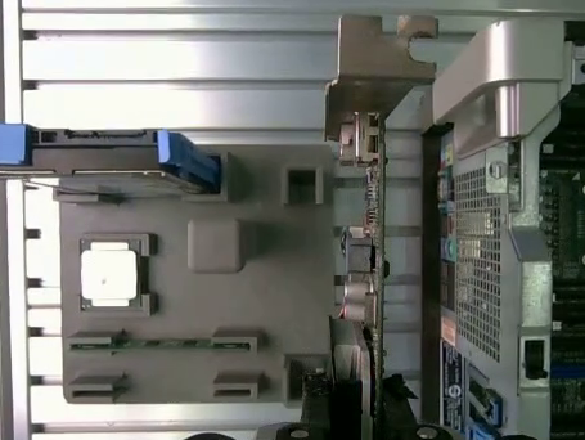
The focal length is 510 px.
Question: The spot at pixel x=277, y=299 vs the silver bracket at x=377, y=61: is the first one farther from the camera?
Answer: Yes

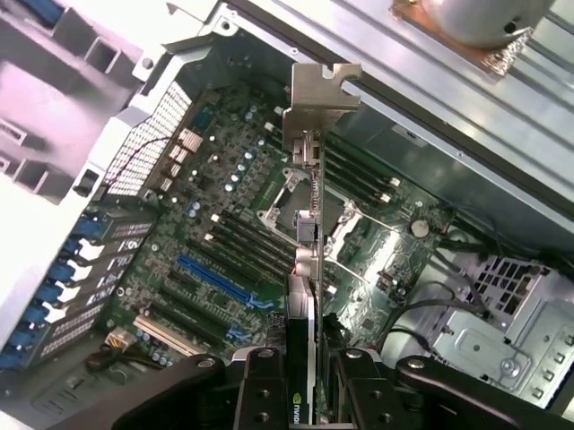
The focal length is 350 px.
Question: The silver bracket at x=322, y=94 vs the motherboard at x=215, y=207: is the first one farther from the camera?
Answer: No

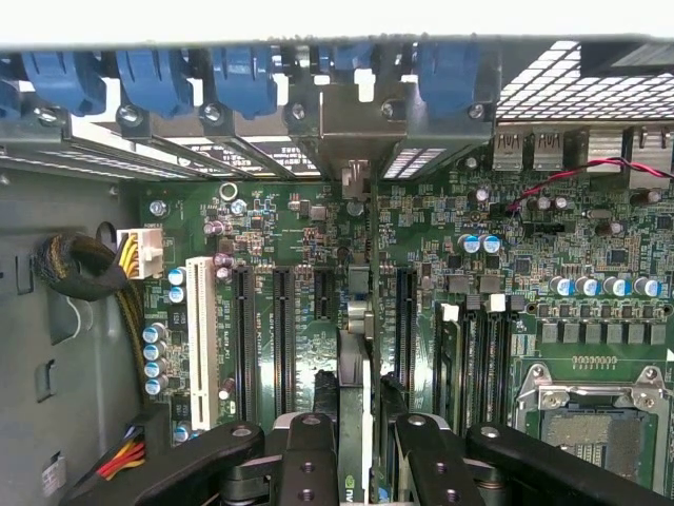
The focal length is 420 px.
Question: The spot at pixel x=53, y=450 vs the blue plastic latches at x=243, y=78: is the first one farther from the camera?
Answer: Yes

